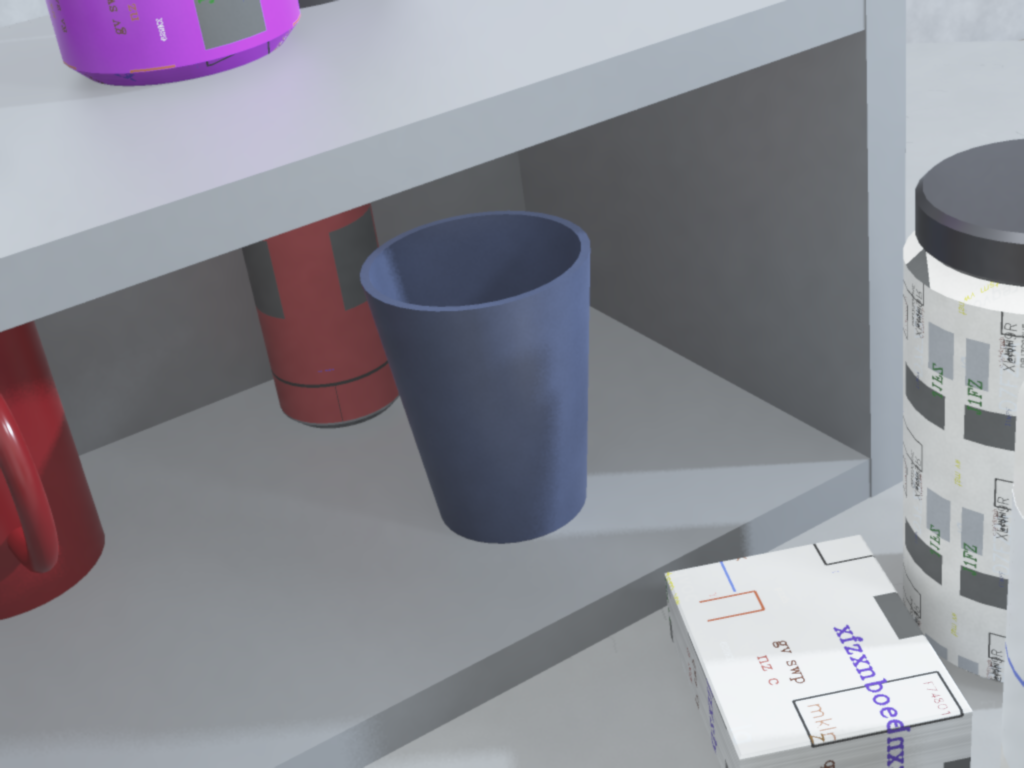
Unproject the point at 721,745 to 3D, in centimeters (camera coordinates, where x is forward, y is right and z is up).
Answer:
(41.1, 6.0, -10.3)

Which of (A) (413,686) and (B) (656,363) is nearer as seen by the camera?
(A) (413,686)

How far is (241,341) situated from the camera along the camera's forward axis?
24.30 inches

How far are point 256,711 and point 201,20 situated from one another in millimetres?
208

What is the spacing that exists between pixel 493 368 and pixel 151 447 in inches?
7.86

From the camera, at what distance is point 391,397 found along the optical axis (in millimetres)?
590

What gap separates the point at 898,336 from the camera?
0.501 meters

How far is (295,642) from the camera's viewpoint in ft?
1.540

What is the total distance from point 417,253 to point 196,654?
15.6 cm

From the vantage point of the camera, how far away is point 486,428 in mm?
472

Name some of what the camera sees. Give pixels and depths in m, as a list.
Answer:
- box (814, 664): 0.412 m

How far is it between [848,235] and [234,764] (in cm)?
26.0

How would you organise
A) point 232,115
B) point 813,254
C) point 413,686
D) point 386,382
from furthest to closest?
point 386,382
point 813,254
point 413,686
point 232,115

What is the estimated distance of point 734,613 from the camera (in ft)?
1.432

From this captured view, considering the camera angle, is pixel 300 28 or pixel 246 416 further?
pixel 246 416

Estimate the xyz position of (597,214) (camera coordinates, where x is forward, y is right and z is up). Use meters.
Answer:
(0.618, 0.037, 0.073)

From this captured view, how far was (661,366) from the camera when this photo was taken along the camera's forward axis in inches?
23.49

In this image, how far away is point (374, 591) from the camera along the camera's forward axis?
19.21 inches
